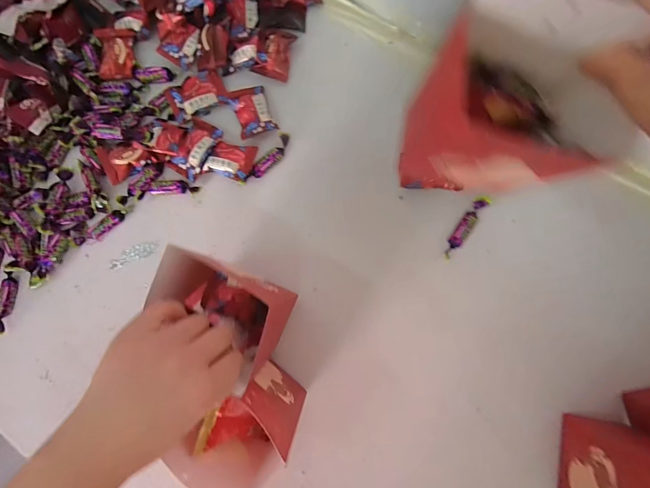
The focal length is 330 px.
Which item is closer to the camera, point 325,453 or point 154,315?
point 154,315

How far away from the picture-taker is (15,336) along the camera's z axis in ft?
1.343

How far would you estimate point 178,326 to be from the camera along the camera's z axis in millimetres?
236

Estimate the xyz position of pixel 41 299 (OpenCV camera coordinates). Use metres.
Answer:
(-0.353, 0.069, 0.414)

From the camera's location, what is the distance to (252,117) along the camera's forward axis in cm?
41.7

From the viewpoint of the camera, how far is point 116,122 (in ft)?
1.386

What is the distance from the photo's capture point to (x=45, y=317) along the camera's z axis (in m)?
0.412

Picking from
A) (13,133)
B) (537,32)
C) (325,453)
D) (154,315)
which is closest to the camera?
(537,32)

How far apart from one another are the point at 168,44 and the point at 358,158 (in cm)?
29.0

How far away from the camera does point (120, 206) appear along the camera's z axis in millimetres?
421

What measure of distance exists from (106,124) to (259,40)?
0.219 metres

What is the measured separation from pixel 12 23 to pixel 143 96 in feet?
0.531

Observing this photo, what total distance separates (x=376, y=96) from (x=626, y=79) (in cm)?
29.2

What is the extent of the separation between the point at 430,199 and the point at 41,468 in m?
0.426

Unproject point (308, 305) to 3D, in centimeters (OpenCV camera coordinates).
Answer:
(-2.1, 7.7, 42.0)

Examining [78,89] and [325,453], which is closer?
[325,453]

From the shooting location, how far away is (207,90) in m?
0.431

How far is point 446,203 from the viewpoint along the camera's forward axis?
428 millimetres

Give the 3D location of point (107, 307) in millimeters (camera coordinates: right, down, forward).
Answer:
(-267, 78, 408)

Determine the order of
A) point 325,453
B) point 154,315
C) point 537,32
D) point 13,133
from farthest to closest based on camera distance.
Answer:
point 13,133 > point 325,453 > point 154,315 > point 537,32

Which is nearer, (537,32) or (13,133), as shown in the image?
(537,32)

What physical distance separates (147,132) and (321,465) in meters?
0.451

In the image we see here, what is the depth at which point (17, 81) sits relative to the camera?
0.423m
